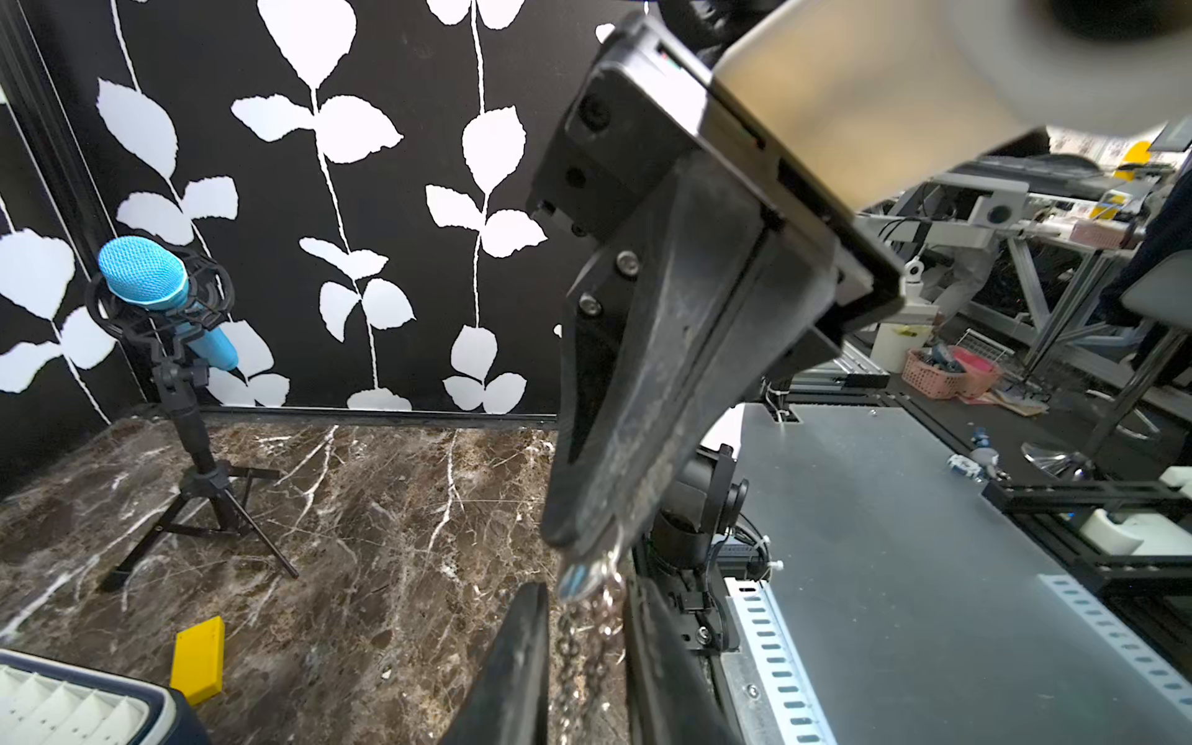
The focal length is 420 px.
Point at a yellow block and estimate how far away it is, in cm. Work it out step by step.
Pixel: (196, 678)
Opposite edges: (173, 659), (222, 661)
Size in pixels = √((222 − 173)² + (661 − 659)²) = 49 px
True size ≈ 3.9 cm
Depth = focal length × true size / size in pixels = 420 × 3.9 / 49 = 33.4 cm
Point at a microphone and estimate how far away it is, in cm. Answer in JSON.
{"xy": [146, 277], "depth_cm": 33.7}
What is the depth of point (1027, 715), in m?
0.361
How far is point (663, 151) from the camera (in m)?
0.091
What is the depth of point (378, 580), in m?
0.421
